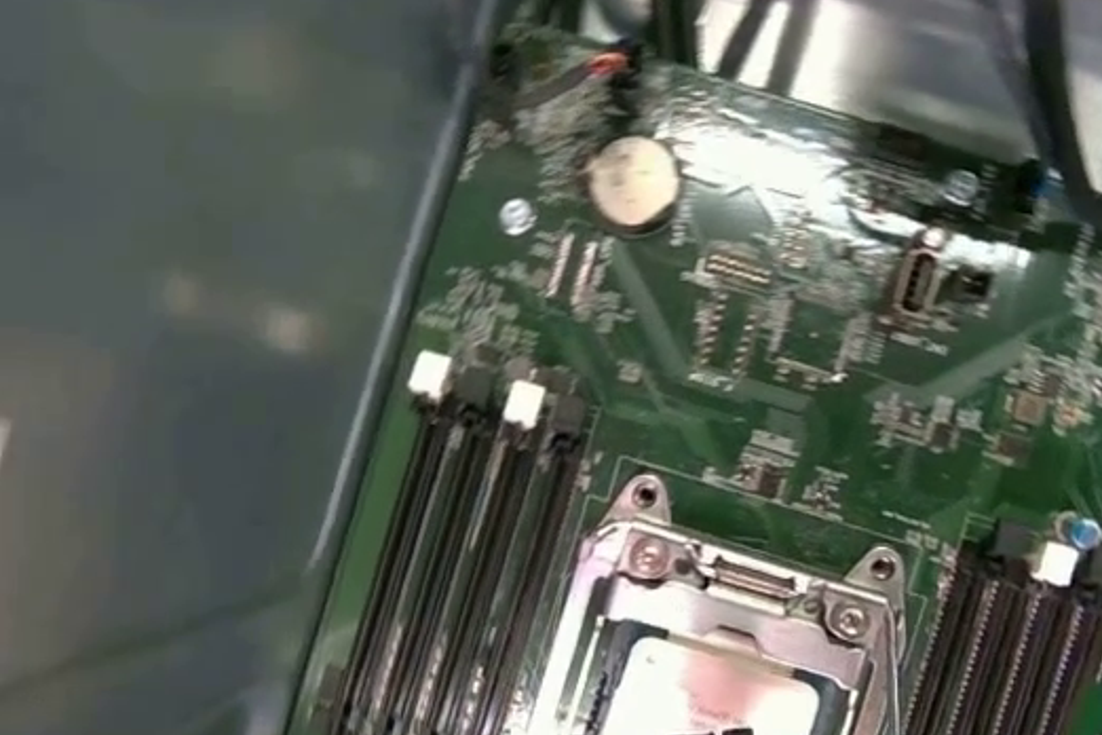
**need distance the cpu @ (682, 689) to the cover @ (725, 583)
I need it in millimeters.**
24 millimeters

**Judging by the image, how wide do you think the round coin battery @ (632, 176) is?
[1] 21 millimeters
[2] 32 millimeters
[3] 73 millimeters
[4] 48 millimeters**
[1] 21 millimeters

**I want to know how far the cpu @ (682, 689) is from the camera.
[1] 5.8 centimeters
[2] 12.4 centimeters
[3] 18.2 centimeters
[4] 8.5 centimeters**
[3] 18.2 centimeters

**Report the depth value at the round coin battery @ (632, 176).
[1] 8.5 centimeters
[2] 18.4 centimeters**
[2] 18.4 centimeters

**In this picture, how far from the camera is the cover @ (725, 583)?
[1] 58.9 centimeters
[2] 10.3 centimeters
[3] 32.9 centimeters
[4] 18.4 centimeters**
[4] 18.4 centimeters

